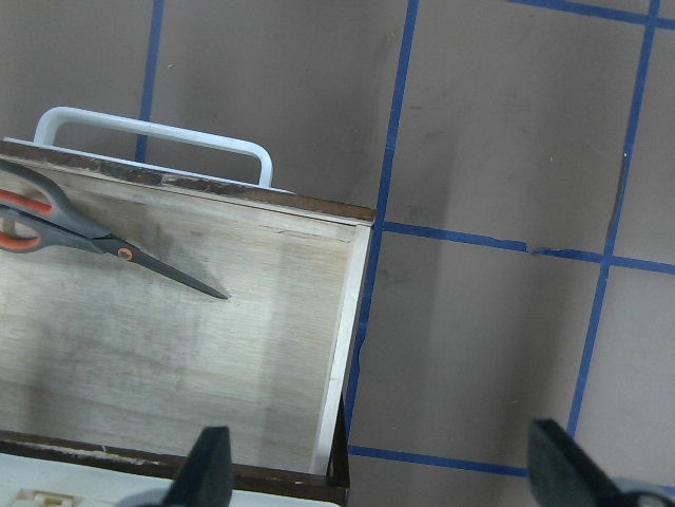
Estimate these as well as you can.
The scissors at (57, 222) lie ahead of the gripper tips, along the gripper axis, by 18.7 centimeters.
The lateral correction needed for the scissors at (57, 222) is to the left.
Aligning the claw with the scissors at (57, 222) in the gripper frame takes 21.0 centimeters to the left and 6.3 centimeters up.
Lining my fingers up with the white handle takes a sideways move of 21.0 centimeters to the left.
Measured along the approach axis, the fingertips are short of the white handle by 19.8 centimeters.
